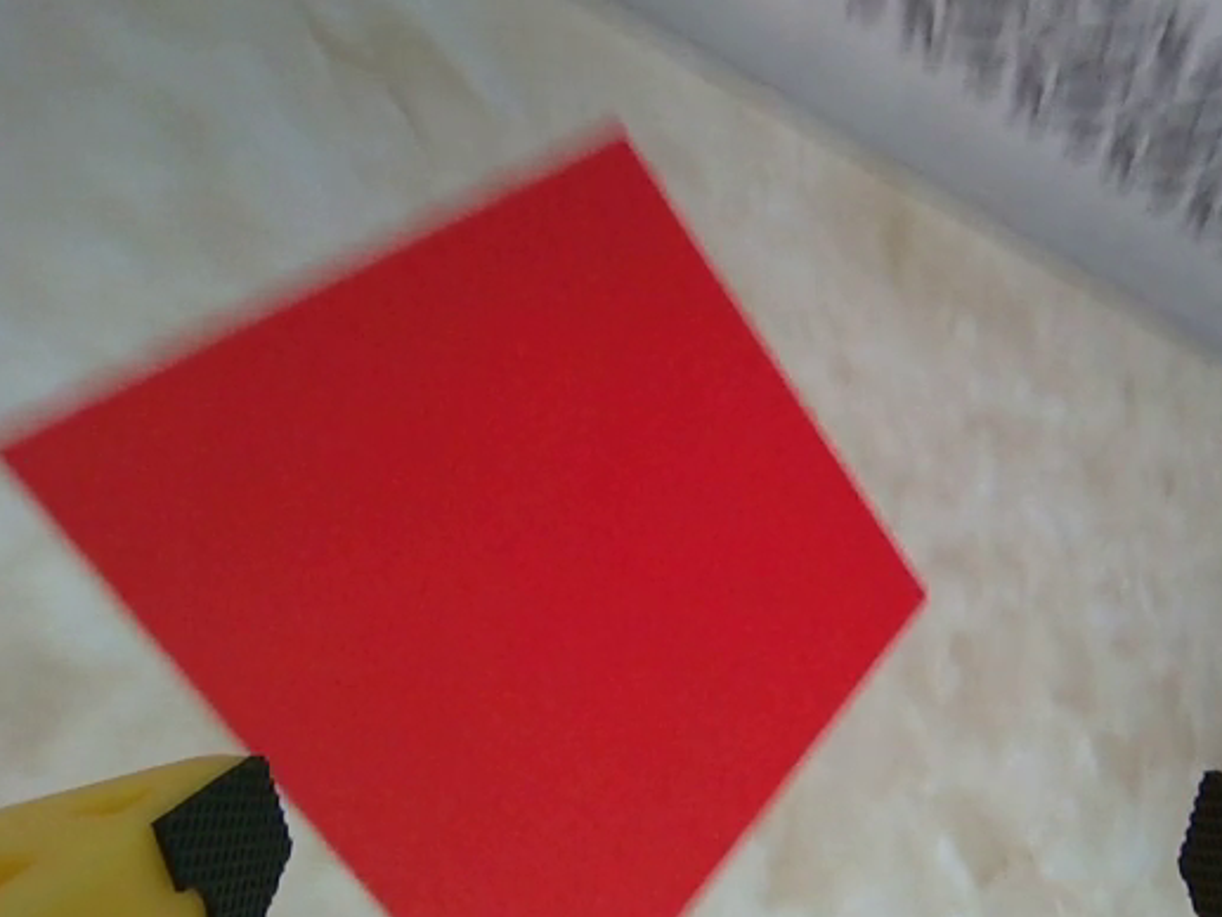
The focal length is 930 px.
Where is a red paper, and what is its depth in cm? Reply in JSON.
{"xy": [492, 532], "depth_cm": 24.2}
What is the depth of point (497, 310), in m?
0.257
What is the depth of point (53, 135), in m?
0.203
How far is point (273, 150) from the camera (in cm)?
23.0
